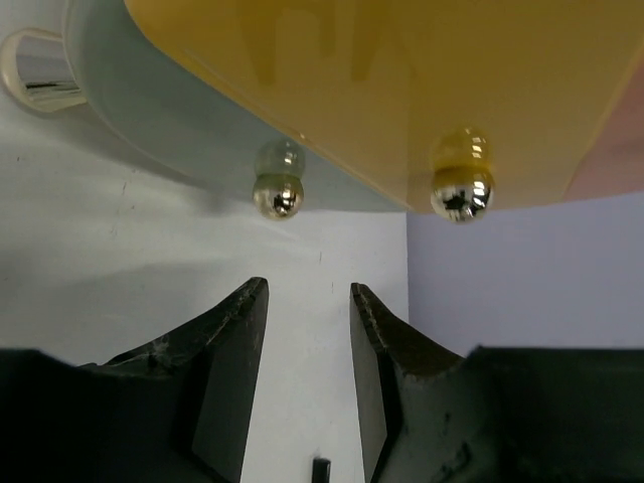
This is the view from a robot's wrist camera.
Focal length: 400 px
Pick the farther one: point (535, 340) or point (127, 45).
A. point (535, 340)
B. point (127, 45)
A
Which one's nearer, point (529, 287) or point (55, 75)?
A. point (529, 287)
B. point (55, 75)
B
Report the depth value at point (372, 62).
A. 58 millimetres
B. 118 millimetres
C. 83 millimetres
C
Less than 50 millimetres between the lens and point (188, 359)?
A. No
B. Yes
A
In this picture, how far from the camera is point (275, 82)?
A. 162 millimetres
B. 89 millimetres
B
